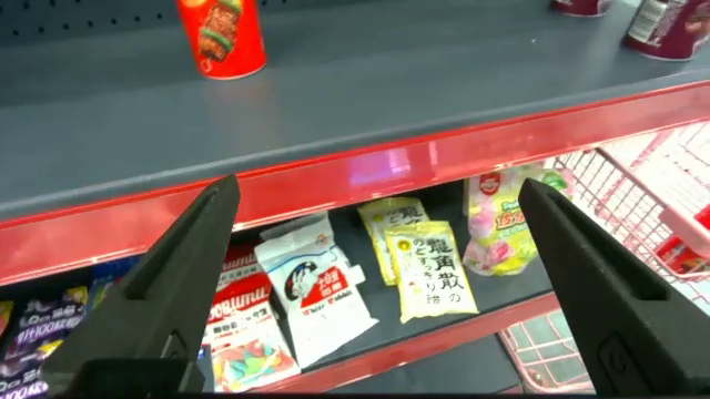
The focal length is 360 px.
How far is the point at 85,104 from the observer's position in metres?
0.32

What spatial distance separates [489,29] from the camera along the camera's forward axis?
1.343 feet

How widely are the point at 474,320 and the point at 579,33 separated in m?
0.44

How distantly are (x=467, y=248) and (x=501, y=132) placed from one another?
1.293 ft

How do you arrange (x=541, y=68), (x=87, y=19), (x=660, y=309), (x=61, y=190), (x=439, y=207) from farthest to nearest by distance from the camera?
1. (x=439, y=207)
2. (x=87, y=19)
3. (x=541, y=68)
4. (x=61, y=190)
5. (x=660, y=309)

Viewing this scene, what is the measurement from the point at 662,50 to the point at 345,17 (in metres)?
0.33

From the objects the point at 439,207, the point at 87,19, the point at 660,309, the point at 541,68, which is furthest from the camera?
the point at 439,207

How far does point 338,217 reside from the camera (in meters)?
0.75

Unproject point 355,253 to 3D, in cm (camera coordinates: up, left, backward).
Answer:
(-8.7, -0.6, -69.3)

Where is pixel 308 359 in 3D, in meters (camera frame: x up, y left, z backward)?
(-0.233, 0.066, -0.557)

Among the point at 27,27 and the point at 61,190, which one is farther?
the point at 27,27

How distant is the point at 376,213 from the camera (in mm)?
735

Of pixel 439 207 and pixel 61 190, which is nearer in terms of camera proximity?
pixel 61 190

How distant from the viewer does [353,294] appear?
60.2 centimetres

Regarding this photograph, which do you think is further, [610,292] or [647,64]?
[647,64]

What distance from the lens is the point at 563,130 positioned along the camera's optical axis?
0.30 m

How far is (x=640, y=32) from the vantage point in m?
0.36

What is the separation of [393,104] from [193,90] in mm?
181

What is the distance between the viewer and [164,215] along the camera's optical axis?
9.48 inches

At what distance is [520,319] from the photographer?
2.106 ft

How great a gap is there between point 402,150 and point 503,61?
0.541ft

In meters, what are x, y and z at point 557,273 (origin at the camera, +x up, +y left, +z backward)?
(-0.020, -0.061, -0.108)

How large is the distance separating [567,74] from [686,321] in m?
0.31
